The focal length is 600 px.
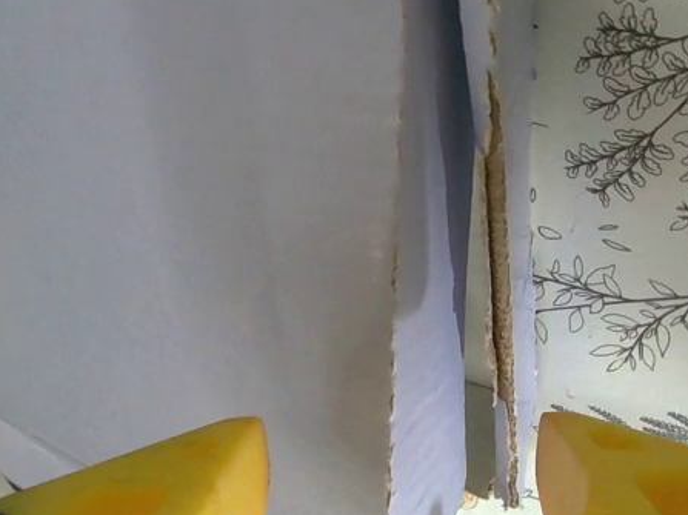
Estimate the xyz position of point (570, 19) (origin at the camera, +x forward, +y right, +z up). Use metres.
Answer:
(0.101, 0.040, 0.043)

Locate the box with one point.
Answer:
[145,154]

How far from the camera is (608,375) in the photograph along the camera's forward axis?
0.463 feet

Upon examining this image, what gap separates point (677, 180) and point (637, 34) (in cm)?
2.9

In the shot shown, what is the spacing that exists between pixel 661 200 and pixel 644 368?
4.4 cm

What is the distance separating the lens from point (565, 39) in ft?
0.340

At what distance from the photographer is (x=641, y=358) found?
5.25 inches

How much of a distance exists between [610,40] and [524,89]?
0.056 ft

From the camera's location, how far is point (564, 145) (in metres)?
0.115

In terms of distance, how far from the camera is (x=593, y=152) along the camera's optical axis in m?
0.113

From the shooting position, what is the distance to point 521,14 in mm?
100

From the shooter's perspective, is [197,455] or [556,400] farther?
[556,400]

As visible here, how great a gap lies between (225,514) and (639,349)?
99 mm

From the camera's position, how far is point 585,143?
11.3cm

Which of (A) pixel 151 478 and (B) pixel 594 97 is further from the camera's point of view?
(B) pixel 594 97

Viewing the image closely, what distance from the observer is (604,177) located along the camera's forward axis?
114mm

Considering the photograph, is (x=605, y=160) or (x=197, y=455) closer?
(x=197, y=455)

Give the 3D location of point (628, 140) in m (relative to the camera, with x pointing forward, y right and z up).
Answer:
(0.108, 0.054, 0.022)
